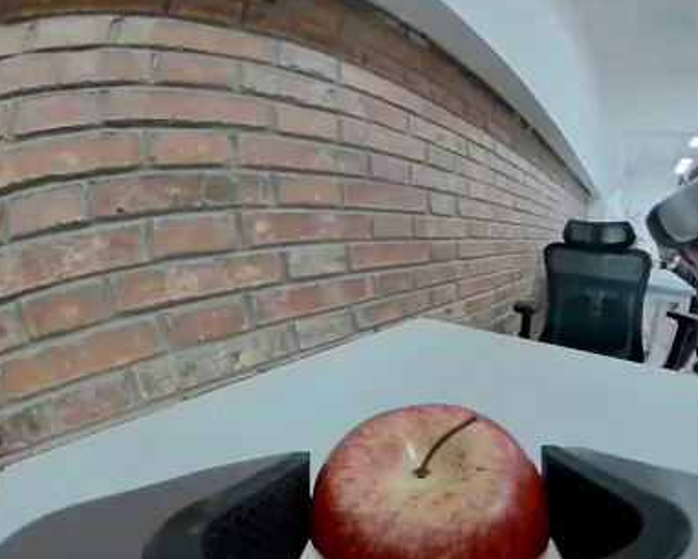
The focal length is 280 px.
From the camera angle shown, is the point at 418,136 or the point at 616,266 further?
the point at 616,266

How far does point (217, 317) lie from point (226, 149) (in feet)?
0.753

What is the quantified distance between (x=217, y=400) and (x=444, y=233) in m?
0.594

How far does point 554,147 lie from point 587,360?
4.294ft

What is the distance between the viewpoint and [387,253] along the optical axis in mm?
565

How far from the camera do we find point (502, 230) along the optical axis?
2.877 ft

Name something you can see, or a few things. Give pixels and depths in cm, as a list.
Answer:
- brick wall [213,193]: 38.0 cm

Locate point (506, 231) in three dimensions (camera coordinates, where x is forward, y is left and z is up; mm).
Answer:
(903, -559, 194)

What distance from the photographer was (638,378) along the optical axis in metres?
0.222

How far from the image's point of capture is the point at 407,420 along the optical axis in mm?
87

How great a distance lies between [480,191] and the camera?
773 millimetres

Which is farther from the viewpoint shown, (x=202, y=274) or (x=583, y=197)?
(x=583, y=197)

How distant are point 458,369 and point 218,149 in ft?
1.495

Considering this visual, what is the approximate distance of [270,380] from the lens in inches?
15.74

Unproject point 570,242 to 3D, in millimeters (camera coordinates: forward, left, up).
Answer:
(1041, -1019, 218)

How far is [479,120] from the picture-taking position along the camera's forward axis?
74.4cm

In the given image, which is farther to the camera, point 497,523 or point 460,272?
point 460,272

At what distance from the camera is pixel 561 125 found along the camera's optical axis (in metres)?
0.896
